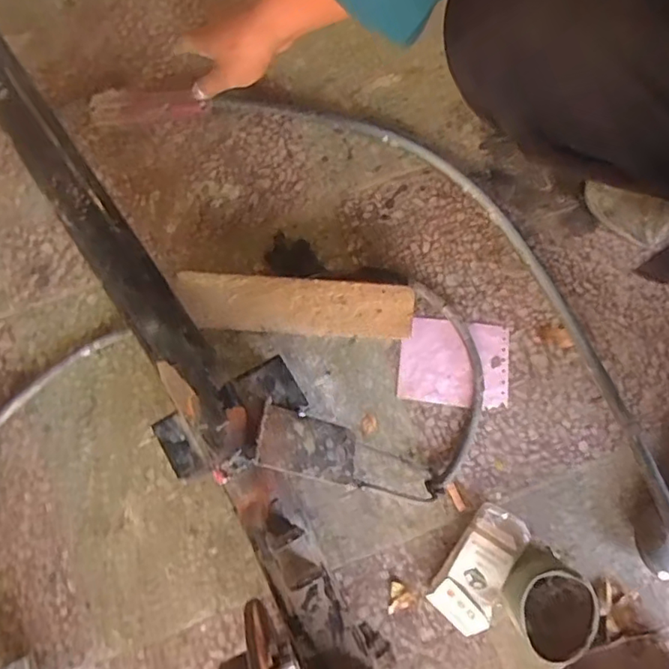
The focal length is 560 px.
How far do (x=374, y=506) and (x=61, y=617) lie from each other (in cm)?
36.1

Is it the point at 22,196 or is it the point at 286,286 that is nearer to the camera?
the point at 286,286

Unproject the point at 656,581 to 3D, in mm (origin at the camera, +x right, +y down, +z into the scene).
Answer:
(349, 266, 608)

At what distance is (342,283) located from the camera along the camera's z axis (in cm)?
62.5

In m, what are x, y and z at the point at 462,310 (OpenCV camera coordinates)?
(0.153, -0.029, 0.659)

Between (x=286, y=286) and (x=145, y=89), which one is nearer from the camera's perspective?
(x=286, y=286)

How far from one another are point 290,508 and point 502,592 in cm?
25.6

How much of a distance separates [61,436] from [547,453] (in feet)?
1.847

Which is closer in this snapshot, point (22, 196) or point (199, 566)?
point (199, 566)

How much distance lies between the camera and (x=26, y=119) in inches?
23.99

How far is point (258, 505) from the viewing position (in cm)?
54.3

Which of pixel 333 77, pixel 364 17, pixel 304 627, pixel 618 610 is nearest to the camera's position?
pixel 364 17

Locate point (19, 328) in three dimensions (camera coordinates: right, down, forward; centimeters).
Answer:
(-38.2, -0.9, 71.2)

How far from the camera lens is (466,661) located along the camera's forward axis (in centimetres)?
62.3

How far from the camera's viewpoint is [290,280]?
63.4 centimetres

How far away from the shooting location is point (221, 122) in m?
0.715

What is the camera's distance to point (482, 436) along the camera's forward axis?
64.7 cm

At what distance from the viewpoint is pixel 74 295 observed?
710 millimetres

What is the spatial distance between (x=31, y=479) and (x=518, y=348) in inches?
23.17

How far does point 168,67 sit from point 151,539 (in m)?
0.587

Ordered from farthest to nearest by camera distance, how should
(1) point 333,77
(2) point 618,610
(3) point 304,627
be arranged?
1. (1) point 333,77
2. (2) point 618,610
3. (3) point 304,627

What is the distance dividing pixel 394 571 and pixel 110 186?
0.577 m

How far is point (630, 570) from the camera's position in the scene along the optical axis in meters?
0.615
